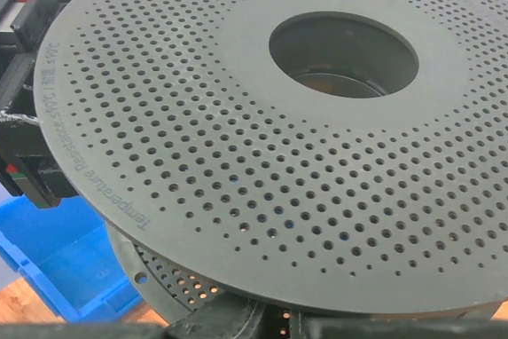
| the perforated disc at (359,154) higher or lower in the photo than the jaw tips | Higher |
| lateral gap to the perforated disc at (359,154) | Right: 0.8 in |
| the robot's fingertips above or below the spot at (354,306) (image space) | Above |
